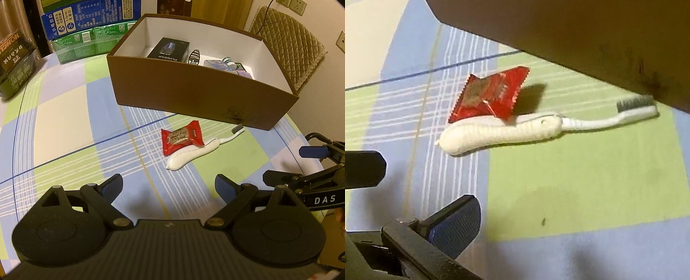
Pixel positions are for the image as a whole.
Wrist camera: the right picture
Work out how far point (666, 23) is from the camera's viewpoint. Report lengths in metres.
0.18 m
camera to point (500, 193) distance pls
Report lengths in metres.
0.27 m
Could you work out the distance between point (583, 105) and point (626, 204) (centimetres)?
9 cm
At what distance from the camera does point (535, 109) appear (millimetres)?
294 mm
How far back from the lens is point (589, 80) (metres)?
0.29 m
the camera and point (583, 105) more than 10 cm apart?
yes
